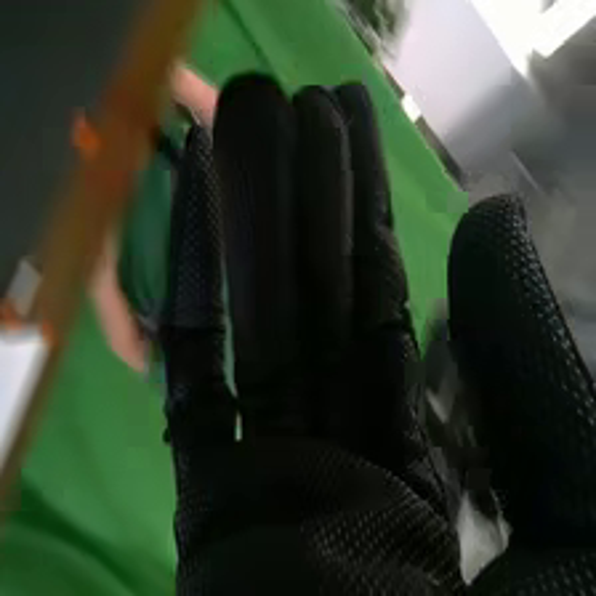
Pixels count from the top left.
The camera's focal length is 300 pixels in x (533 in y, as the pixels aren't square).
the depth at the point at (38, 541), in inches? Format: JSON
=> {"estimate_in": 42.2}
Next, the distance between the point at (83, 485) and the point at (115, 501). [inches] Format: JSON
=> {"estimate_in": 4.6}
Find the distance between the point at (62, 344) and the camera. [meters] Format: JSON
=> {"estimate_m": 0.366}
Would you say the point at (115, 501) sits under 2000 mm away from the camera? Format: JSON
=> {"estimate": true}
